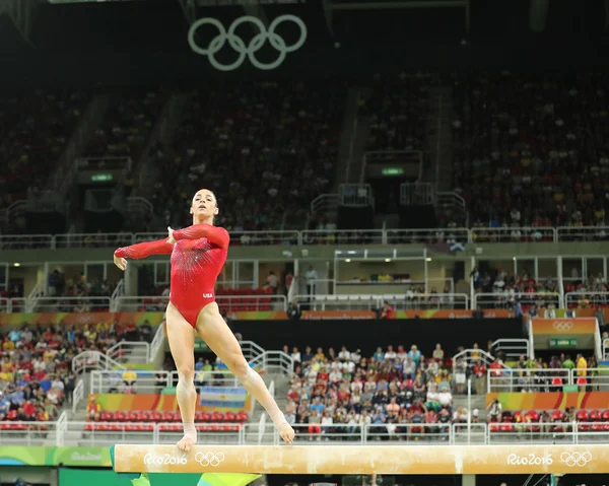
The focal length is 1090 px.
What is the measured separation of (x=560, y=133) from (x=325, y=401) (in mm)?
18657

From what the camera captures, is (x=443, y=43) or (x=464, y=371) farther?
(x=443, y=43)

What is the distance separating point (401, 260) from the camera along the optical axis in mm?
39125

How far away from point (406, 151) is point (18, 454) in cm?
2090

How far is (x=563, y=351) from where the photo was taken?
109 feet

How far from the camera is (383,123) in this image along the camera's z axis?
44188 mm

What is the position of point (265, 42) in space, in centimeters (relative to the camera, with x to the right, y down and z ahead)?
(-158, -812, 4419)

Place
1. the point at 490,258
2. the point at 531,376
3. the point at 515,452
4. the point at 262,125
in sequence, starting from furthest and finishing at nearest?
the point at 262,125 → the point at 490,258 → the point at 531,376 → the point at 515,452

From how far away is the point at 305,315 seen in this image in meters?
33.8

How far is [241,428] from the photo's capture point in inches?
1054

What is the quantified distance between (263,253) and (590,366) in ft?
41.4

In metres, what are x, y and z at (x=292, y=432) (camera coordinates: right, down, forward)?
(-0.11, 1.74, 10.02)

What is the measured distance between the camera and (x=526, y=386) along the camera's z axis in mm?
28125

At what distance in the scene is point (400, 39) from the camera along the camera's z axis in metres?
45.8

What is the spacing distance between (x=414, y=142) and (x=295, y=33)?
6.74 metres

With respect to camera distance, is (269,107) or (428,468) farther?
(269,107)

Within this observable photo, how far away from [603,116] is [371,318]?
1539 centimetres

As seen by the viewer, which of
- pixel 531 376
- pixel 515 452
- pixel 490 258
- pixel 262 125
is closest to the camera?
pixel 515 452

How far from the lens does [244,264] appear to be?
4009 centimetres

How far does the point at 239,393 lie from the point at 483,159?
16.4 meters

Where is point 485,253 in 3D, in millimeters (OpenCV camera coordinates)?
(6137, 344, 37062)

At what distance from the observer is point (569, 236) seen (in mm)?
37406

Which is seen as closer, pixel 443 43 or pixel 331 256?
pixel 331 256
